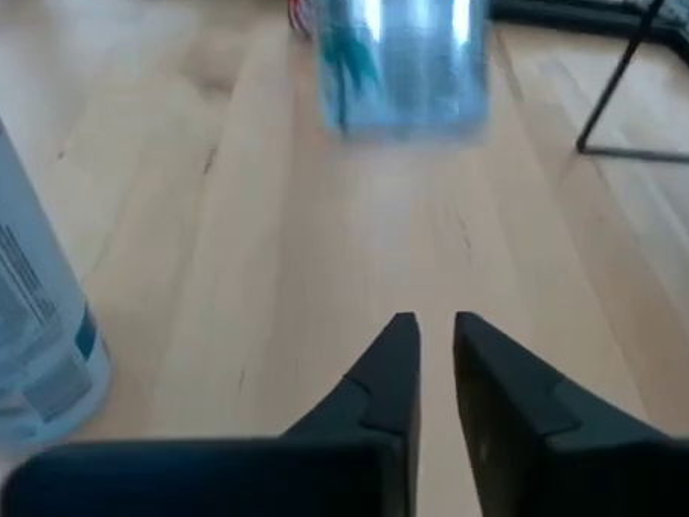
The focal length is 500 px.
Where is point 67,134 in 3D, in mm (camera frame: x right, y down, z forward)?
(-182, -82, 342)

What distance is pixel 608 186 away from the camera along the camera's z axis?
36.0 cm

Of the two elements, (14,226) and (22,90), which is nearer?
(14,226)

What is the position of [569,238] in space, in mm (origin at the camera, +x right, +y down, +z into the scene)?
(149, -13, 315)

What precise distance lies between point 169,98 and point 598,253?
32.8 centimetres

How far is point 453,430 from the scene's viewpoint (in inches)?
8.69

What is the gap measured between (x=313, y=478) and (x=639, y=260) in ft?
1.097

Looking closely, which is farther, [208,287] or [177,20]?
[177,20]

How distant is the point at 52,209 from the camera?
29.4 centimetres

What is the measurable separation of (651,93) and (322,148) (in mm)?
361

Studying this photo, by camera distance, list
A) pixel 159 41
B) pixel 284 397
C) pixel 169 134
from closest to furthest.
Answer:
pixel 284 397, pixel 169 134, pixel 159 41

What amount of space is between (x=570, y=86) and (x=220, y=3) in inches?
14.29

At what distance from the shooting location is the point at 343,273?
280 mm

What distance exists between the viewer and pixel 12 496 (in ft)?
0.129

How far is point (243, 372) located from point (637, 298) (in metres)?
0.232

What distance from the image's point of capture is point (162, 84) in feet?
1.298

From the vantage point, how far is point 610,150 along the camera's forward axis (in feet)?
1.289

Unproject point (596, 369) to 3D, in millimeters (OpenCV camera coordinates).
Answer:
(132, 58, 248)

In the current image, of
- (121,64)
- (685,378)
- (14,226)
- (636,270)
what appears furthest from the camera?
(121,64)

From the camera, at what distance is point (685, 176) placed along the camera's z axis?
0.380 metres

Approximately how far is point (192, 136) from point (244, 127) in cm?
3.7

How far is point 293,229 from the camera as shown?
0.300 metres

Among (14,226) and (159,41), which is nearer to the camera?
(14,226)
